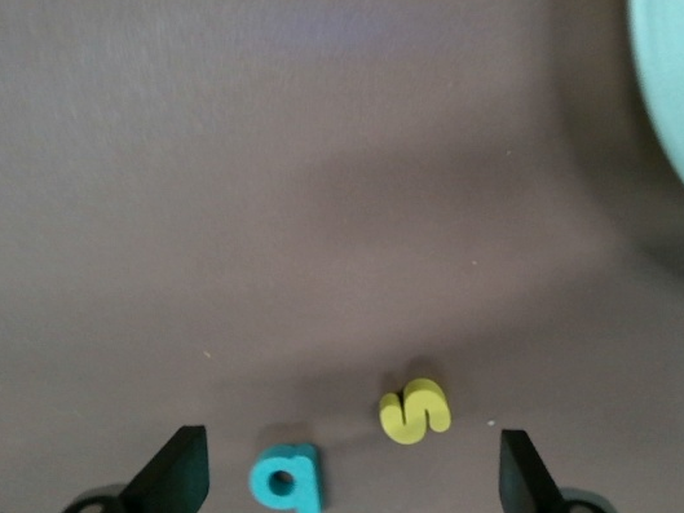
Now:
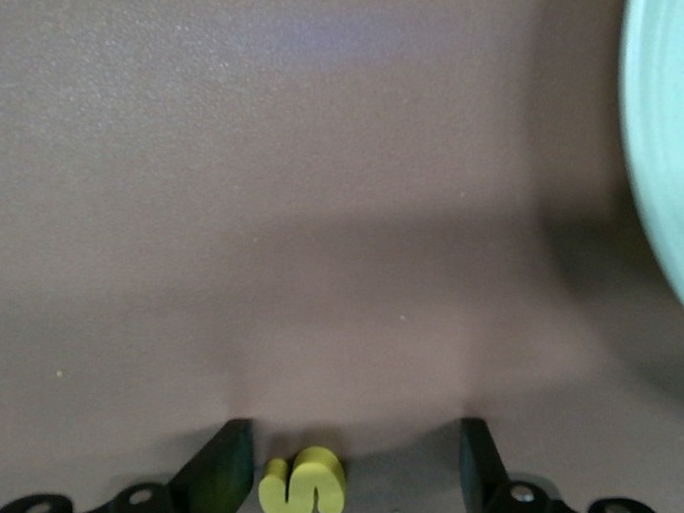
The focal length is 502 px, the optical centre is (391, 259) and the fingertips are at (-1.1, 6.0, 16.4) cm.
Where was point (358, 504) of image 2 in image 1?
[462, 416]
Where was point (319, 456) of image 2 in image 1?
[424, 384]
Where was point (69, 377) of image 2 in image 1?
[215, 356]
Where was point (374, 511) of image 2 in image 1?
[474, 420]
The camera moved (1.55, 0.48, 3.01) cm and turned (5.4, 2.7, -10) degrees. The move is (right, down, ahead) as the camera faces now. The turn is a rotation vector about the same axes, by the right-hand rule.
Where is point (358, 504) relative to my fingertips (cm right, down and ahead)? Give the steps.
In image 1: (462, 416)
Lens distortion: small
Corrected for the turn = (462, 416) rotated by (-5.4, -2.7, 10) degrees = (407, 477)
Shift in x = 407 - 358 = 49 px
Pixels from centre = 407 - 391 = 16 px
Depth = (focal length * move right - pixels from centre * move ahead) / shift = (502 * 1.55 - 16 * 3.01) / 49 = (778.1 - 48.16) / 49 = 729.94 / 49 = 14.9 cm
Right of the camera = (x - centre x) * depth / focal length = (358 - 391) * 14.9 / 502 = -1.0 cm
Down from the camera = (y - centre y) * depth / focal length = (504 - 259) * 14.9 / 502 = 7.3 cm
Offset = (right, down, depth) - fingertips = (-1.0, 7.3, 14.9) - (-1.1, 6.0, 16.4) = (0.1, 1.3, -1.5) cm
Between the fingers? maybe
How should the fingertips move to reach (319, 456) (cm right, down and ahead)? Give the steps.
In image 1: (424, 384)
Lens distortion: small
Corrected for the turn = (424, 384) rotated by (-5.4, -2.7, 10) degrees = (374, 437)
Shift in x = 374 - 319 = 55 px
Pixels from centre = 374 - 391 = -17 px
Depth = (focal length * move right - pixels from centre * move ahead) / shift = (502 * 1.55 - (-17) * 3.01) / 55 = (778.1 - (-51.17)) / 55 = 829.27 / 55 = 15.1 cm
Right of the camera = (x - centre x) * depth / focal length = (319 - 391) * 15.1 / 502 = -2.2 cm
Down from the camera = (y - centre y) * depth / focal length = (456 - 259) * 15.1 / 502 = 5.9 cm
Offset = (right, down, depth) - fingertips = (-2.2, 5.9, 15.1) - (-1.1, 6.0, 16.4) = (-1.1, -0.1, -1.3) cm
Between the fingers? yes
